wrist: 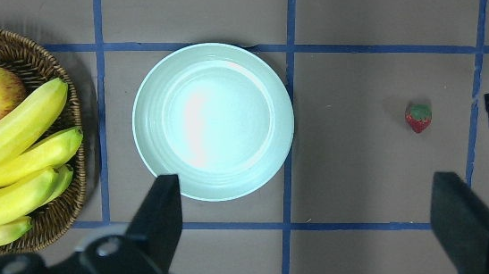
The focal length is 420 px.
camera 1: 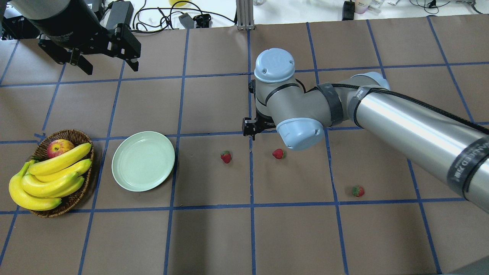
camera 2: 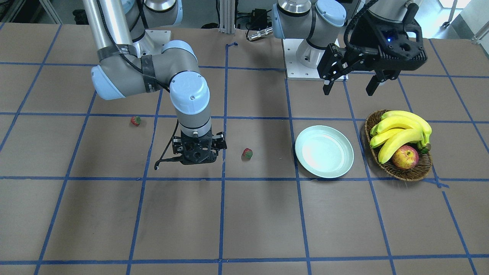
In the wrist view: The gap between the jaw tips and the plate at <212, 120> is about 15 inches.
